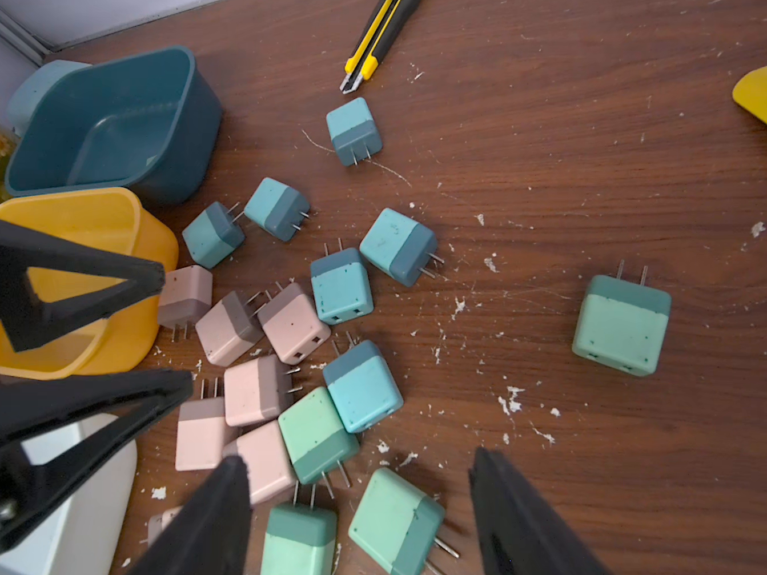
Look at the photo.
The axial distance from the jaws to the yellow box at (137, 322) is 220 mm.
From the hand's current position, the yellow box at (137, 322) is to the left.
